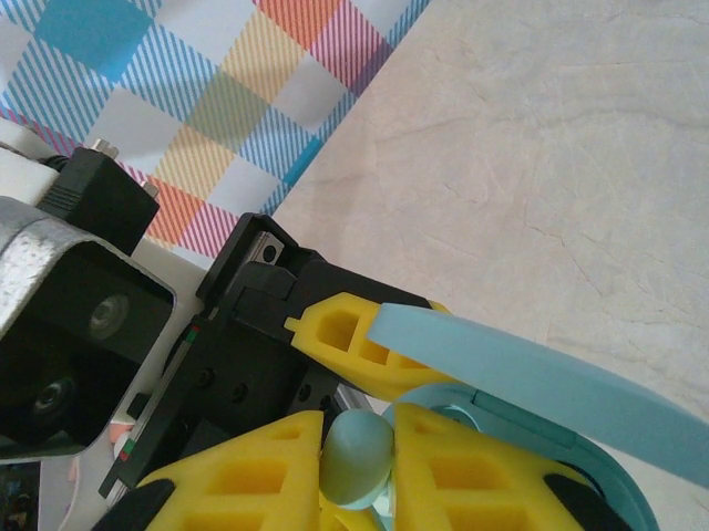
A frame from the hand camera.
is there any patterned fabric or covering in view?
yes, there is
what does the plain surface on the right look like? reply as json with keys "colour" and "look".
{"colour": "beige", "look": "marble-like with faint veins"}
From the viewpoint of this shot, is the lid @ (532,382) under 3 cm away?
no
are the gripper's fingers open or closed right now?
the yellow fingers are closed around a small rounded pale blue-green thing.
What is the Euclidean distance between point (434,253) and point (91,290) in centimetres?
38.4 cm
